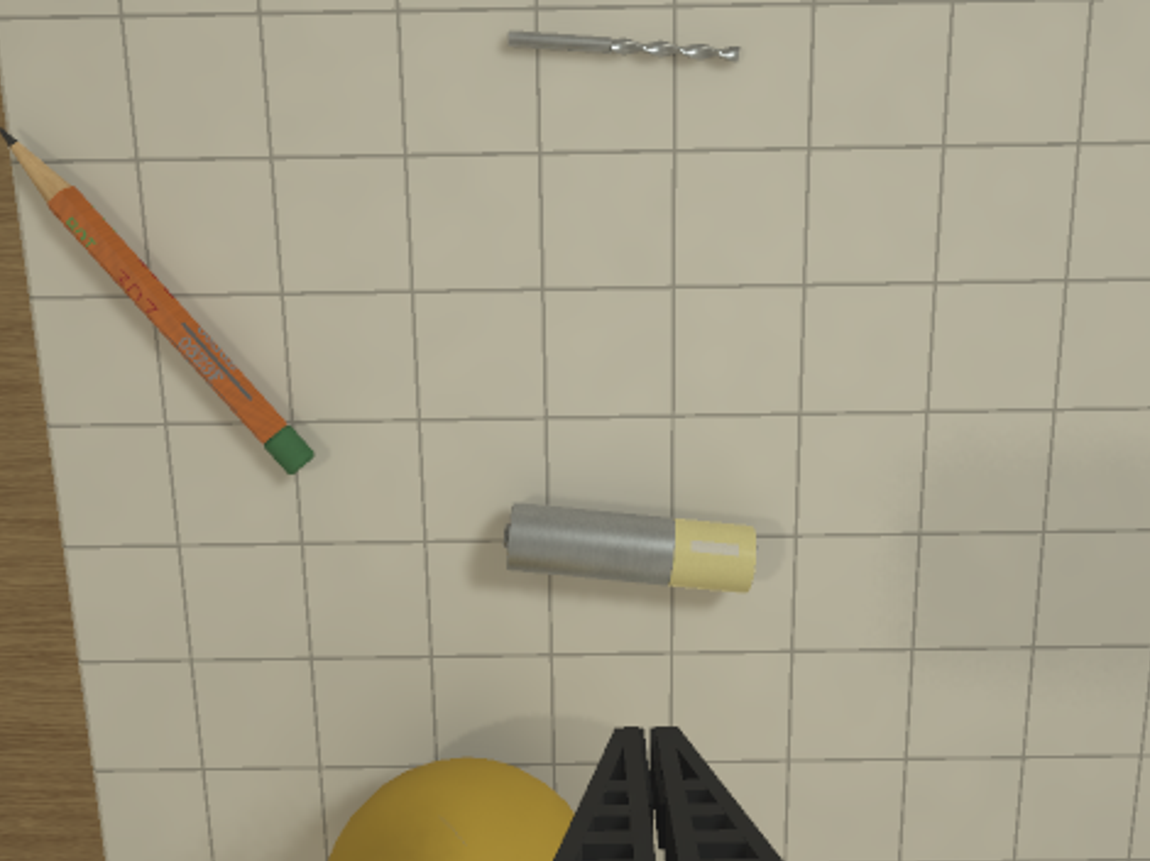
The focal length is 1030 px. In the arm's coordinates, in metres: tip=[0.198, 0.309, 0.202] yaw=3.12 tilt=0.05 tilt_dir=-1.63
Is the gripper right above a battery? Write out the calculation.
Battery: pixel (630, 549)
Going straight down, the gripper lands at: (619, 550)
Offset right in the picture ≈ 0.002 m
Offset up in the picture ≈ 0.001 m
Picture right, in the arm's axes = (cos(yaw), sin(yaw)) = (cos(3.12), sin(3.12)) = (-1.000, 0.022)
Picture up, in the arm's axes = (-sin(yaw), cos(yaw)) = (-0.022, -1.000)
Move = offset right * picture right + offset up * picture up = 0.002 * (-1.000, 0.022) + 0.001 * (-0.022, -1.000) = (-0.002, -0.001) m
New position = tip + move = (0.198, 0.309) + (-0.002, -0.001) = (0.196, 0.308) m
Distance to move = sqrt((-0.002)^2 + (-0.001)^2) = 0.002 m
Lined up (within 0.02 m)? 0.002 < 0.02, so yes
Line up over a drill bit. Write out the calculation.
Drill bit: pixel (612, 45)
Going straight down, the gripper lands at: (619, 550)
Offset right in the picture ≈ -0.001 m
Offset up in the picture ≈ 0.126 m
Picture right, in the arm's axes = (cos(yaw), sin(yaw)) = (cos(3.12), sin(3.12)) = (-1.000, 0.022)
Picture up, in the arm's axes = (-sin(yaw), cos(yaw)) = (-0.022, -1.000)
Move = offset right * picture right + offset up * picture up = -0.001 * (-1.000, 0.022) + 0.126 * (-0.022, -1.000) = (-0.002, -0.126) m
New position = tip + move = (0.198, 0.309) + (-0.002, -0.126) = (0.196, 0.183) m
Distance to move = sqrt((-0.002)^2 + (-0.126)^2) = 0.126 m
Lined up to begin with (within 0.02 m)? 0.126 >= 0.02, so no
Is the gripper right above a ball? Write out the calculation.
Ball: pixel (444, 854)
Going straight down, the gripper lands at: (619, 550)
Offset right in the picture ≈ -0.044 m
Offset up in the picture ≈ -0.060 m
Picture right, in the arm's axes = (cos(yaw), sin(yaw)) = (cos(3.12), sin(3.12)) = (-1.000, 0.022)
Picture up, in the arm's axes = (-sin(yaw), cos(yaw)) = (-0.022, -1.000)
Move = offset right * picture right + offset up * picture up = -0.044 * (-1.000, 0.022) + (-0.060) * (-0.022, -1.000) = (0.045, 0.059) m
New position = tip + move = (0.198, 0.309) + (0.045, 0.059) = (0.243, 0.368) m
Distance to move = sqrt(0.045^2 + 0.059^2) = 0.074 m
Lined up (within 0.02 m)? 0.074 >= 0.02, so no
